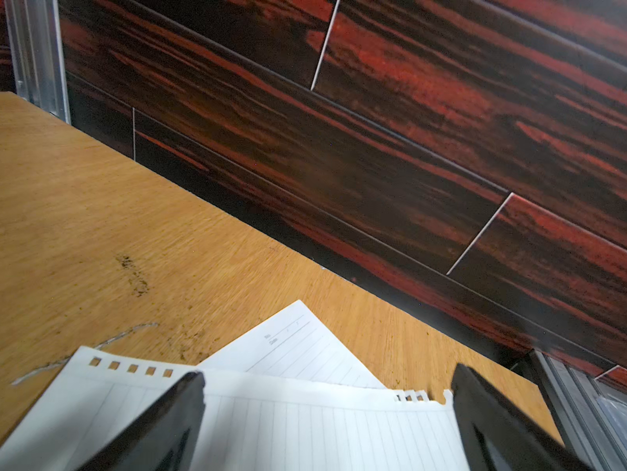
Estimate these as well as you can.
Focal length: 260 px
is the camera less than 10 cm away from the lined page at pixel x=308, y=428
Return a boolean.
False

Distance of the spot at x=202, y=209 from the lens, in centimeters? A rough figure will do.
30 cm

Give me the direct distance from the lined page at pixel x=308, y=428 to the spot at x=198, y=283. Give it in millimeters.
128 mm

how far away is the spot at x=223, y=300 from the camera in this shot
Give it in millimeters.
213 mm

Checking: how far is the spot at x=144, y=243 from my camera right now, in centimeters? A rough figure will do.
23 cm

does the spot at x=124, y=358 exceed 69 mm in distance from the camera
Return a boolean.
True

